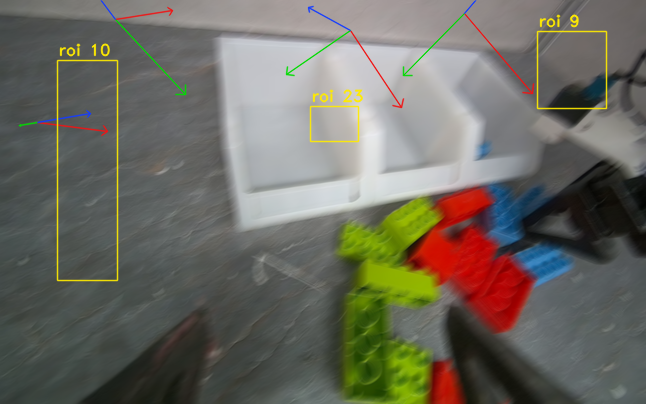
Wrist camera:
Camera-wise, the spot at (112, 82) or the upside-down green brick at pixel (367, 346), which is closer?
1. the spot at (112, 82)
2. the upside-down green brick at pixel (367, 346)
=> 2.
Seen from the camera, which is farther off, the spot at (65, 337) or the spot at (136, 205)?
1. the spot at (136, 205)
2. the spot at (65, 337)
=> 1.
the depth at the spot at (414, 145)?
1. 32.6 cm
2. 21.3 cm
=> 1.
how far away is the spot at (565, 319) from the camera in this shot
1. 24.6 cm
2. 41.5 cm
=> 1.
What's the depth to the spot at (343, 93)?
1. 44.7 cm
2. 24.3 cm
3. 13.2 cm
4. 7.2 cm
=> 2.
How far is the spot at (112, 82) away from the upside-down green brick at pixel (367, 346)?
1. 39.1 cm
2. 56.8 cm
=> 1.
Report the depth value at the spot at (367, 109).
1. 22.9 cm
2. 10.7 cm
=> 1.
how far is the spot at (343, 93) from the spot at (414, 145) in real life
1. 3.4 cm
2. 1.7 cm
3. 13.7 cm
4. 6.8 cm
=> 3.
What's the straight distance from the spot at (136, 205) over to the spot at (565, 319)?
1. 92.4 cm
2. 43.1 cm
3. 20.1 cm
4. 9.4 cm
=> 2.
